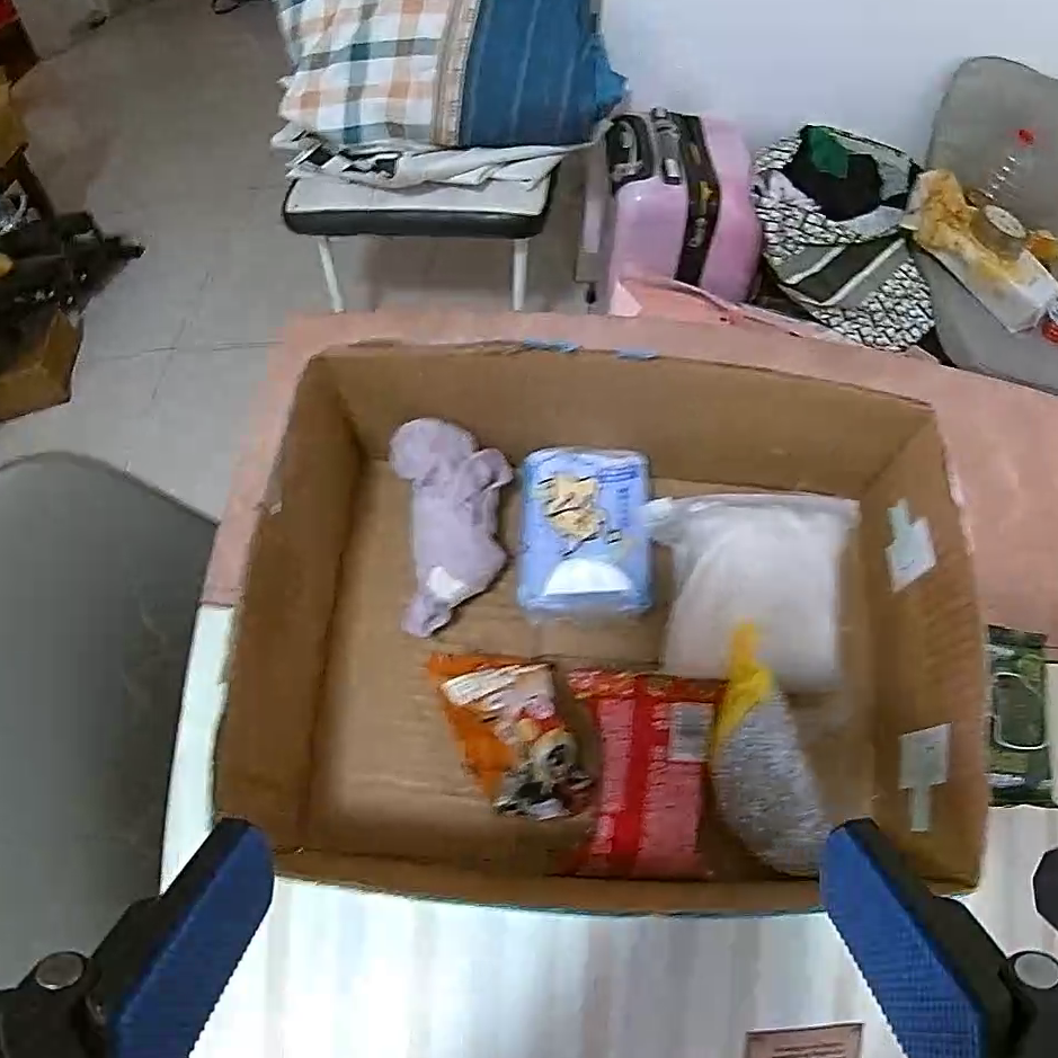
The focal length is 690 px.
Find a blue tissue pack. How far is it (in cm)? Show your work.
Pixel: (586, 541)
Edge pixels: (518, 532), (649, 532)
Size in pixels = 649 − 518 = 131 px
Real size ≈ 7.2 cm
Depth = focal length × real size / size in pixels = 690 × 7.2 / 131 = 37.9 cm
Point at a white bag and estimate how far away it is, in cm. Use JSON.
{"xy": [761, 580], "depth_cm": 33.7}
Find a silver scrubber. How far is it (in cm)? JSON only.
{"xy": [766, 772], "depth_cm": 30.9}
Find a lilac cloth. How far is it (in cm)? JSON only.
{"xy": [451, 524], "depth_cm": 36.0}
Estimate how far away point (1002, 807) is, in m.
0.366
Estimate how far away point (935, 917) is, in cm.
7.9
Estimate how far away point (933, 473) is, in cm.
32.2
